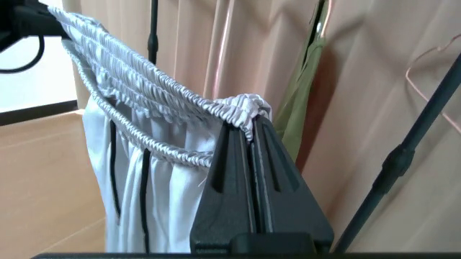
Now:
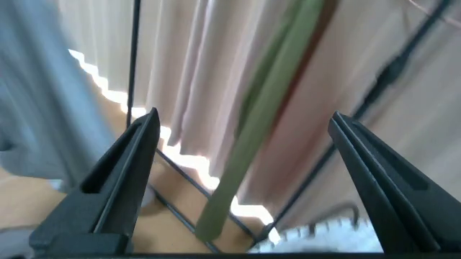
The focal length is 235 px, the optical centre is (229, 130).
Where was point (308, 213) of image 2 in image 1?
out of view
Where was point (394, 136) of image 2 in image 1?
[419, 212]
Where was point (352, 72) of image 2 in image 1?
[360, 147]
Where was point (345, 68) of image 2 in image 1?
[352, 144]
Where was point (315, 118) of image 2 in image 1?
[329, 191]
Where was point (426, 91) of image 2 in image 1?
[445, 167]
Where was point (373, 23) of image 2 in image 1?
[373, 102]
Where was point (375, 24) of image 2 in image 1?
[375, 103]
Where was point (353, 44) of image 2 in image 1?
[356, 121]
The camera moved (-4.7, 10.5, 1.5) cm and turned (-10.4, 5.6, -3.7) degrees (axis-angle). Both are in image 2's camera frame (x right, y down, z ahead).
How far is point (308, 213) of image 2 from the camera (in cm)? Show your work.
Same point in image 1: out of view, so can't triangulate
Estimated depth ≈ 91.3 cm
